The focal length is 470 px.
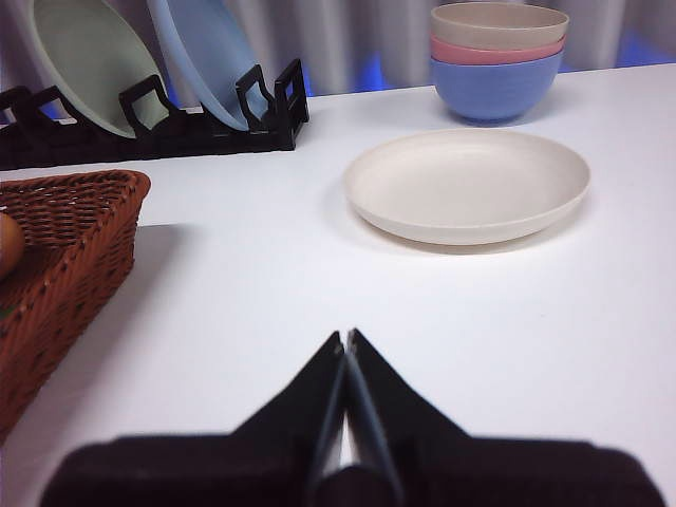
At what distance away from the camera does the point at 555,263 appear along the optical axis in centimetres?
33.7

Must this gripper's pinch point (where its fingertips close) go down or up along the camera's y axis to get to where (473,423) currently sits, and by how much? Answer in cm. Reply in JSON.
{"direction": "down", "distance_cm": 5.5}

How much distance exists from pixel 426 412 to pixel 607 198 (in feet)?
1.279

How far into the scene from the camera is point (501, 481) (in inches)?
2.09

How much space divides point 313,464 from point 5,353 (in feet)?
0.689

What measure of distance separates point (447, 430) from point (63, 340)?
28.6cm

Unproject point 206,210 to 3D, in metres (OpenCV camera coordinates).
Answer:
(-0.135, -0.040, 0.458)

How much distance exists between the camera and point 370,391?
94mm

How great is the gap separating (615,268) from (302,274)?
0.716ft

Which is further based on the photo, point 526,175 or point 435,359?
point 526,175

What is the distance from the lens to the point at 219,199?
47.9 cm

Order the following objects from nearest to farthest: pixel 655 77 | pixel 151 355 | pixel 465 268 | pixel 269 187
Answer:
pixel 151 355 → pixel 465 268 → pixel 269 187 → pixel 655 77

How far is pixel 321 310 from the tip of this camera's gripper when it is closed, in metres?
0.197

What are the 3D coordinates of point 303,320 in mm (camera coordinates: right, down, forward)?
(-28, 45, 312)

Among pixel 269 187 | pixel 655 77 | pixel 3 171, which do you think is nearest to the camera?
pixel 269 187

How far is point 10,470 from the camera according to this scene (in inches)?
9.27

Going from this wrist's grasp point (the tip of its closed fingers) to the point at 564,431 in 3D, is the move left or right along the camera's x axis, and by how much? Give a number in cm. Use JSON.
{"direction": "right", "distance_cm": 10.3}

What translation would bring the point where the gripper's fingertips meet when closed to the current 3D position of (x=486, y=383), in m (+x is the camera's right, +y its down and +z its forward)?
(0.074, 0.041, 0.132)

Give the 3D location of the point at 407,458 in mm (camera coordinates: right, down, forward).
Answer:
(8, 28, 64)

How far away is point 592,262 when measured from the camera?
0.335m

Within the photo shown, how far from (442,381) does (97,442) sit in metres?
0.182

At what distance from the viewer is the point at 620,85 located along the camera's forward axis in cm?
66.5

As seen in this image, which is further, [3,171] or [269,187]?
[3,171]

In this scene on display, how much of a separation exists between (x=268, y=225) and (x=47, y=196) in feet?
0.578

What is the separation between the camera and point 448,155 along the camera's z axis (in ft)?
1.586

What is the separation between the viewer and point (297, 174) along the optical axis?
511 millimetres

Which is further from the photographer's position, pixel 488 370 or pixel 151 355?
pixel 151 355
